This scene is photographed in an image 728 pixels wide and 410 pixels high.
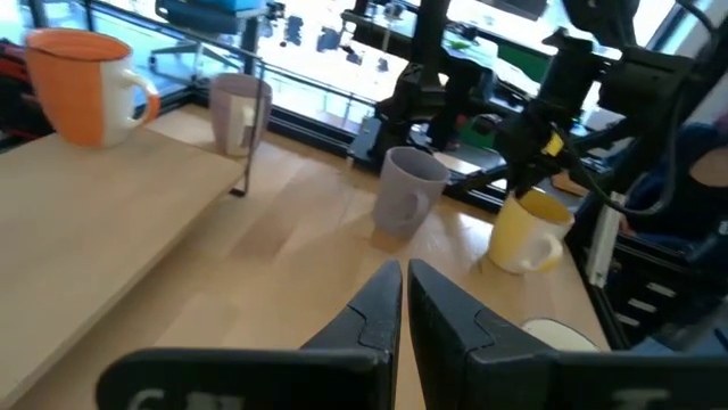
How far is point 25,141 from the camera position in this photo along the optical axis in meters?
1.710

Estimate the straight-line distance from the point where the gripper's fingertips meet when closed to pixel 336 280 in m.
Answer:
0.316

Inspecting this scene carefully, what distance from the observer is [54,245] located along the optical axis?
11.66 inches

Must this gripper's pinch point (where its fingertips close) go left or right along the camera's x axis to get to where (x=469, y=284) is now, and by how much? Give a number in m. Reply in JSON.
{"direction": "right", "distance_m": 0.122}

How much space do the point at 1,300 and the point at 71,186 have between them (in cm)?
13.7

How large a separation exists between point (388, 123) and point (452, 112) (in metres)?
0.494

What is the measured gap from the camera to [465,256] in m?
0.522

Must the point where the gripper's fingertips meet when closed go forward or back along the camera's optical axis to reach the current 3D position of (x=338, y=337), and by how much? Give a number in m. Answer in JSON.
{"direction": "back", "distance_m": 0.048}

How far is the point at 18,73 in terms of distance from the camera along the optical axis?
4.921ft

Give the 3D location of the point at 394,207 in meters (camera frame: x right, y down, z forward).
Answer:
(0.035, -0.001, 0.485)

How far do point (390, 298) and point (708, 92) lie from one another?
0.630 meters

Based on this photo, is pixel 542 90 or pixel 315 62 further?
pixel 315 62

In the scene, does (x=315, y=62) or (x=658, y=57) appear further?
(x=315, y=62)

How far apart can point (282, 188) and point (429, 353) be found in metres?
0.475

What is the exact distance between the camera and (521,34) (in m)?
2.900

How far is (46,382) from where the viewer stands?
258mm

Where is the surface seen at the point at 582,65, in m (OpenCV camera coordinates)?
(0.242, -0.161, 0.409)

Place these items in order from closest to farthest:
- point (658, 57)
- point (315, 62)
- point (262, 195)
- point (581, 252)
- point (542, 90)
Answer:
point (658, 57) → point (542, 90) → point (262, 195) → point (581, 252) → point (315, 62)

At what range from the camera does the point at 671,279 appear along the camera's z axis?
2.084 feet

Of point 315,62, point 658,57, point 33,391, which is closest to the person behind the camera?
point 33,391

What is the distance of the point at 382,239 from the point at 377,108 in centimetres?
23.7

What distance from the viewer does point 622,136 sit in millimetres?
537

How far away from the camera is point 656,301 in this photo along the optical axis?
0.656 meters

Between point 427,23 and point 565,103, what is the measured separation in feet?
0.778

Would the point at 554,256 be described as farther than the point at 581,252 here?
No

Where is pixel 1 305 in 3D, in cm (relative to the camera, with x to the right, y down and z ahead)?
(-24.8, 6.6, 24.8)

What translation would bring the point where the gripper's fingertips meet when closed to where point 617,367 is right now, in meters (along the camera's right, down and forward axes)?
(0.014, -0.004, -0.075)
